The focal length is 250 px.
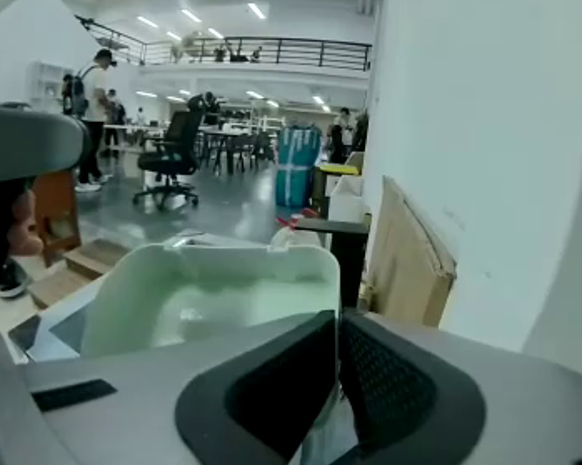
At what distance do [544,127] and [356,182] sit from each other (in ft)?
7.366

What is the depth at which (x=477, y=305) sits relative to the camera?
15.0 centimetres

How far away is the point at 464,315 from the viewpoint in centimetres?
16.8

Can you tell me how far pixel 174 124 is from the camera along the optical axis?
2640mm

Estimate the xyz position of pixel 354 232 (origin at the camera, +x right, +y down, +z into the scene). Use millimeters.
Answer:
(87, 2, 339)

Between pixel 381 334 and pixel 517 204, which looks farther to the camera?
pixel 517 204

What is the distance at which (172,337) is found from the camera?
161 millimetres

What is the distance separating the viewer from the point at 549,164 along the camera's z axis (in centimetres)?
8.3

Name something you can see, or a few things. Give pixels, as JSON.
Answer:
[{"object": "dish", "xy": [200, 294]}]

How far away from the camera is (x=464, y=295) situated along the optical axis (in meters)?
0.172

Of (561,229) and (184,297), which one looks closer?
(561,229)

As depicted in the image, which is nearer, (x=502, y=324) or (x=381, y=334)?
(x=381, y=334)

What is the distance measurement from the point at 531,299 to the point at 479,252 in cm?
7.0

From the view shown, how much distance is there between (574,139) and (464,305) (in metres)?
0.147

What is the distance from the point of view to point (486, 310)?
138 millimetres

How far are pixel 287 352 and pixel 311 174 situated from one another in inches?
112.89

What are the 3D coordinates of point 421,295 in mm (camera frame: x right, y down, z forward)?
(129, 69, 234)

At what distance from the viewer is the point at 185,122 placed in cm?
255.4
